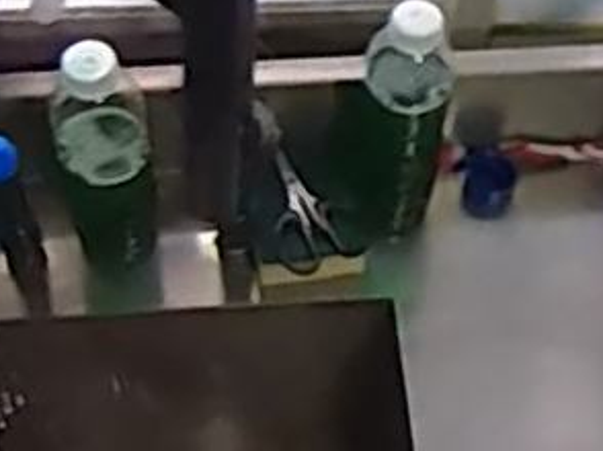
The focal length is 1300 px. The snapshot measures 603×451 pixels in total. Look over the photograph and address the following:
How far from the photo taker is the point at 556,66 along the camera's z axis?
890mm

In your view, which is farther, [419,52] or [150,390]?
[150,390]

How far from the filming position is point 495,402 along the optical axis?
0.885m

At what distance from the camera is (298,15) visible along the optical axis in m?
0.993

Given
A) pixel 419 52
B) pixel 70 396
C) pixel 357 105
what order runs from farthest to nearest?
pixel 70 396, pixel 357 105, pixel 419 52

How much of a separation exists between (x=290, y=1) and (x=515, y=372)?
12.88 inches

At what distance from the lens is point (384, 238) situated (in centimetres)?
91.3

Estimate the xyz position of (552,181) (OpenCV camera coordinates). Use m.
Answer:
(0.191, -0.033, 0.982)

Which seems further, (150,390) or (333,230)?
(150,390)

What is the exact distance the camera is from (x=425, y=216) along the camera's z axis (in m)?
0.940

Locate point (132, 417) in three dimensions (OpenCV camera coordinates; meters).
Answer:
(-0.150, 0.170, 1.155)

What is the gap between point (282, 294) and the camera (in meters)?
0.907

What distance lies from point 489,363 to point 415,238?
0.104 metres

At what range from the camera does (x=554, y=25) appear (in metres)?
0.986

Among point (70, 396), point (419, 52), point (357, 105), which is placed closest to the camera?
point (419, 52)

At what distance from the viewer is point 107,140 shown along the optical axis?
82.4 cm

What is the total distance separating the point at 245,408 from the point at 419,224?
0.332m

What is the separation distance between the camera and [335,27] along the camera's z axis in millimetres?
994

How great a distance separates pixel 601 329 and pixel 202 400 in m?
0.409

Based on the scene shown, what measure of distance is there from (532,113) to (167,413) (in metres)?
0.448

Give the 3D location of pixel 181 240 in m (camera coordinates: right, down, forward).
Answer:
(-0.087, 0.011, 0.939)

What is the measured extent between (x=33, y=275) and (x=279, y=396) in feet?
1.176
